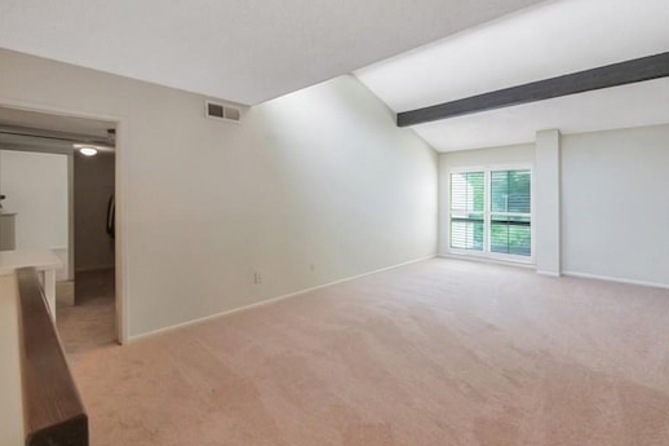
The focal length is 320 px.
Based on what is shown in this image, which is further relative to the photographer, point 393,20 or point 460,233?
point 460,233

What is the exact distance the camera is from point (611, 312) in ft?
11.0

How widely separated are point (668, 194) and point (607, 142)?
3.51 feet

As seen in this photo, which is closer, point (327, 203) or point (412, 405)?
point (412, 405)

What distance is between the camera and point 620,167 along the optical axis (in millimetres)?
4425

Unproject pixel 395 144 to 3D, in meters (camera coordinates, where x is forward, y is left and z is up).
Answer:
(5.75, -1.14, 1.44)

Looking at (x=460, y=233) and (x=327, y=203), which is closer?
(x=327, y=203)

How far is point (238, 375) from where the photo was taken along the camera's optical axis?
2472 mm

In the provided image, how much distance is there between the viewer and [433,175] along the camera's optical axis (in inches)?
266

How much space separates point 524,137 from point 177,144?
17.6 feet

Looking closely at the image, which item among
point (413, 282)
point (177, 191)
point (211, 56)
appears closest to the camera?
point (211, 56)

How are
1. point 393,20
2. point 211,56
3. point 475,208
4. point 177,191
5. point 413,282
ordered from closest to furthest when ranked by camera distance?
point 393,20, point 211,56, point 177,191, point 413,282, point 475,208

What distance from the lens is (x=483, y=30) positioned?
3250mm

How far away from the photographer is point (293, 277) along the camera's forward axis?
4.33 meters

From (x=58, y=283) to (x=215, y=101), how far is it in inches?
157

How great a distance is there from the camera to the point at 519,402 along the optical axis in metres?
1.96

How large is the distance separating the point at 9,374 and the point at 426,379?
7.22ft

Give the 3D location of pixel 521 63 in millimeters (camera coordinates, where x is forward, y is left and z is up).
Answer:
(3561, -2223, 1888)

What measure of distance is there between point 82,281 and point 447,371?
5.56 meters

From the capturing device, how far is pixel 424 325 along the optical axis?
3.24 metres

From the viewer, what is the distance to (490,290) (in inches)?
171

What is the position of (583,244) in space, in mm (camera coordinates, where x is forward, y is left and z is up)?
(4872, -4019, -350)

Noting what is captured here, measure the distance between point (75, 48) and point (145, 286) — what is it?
195 cm
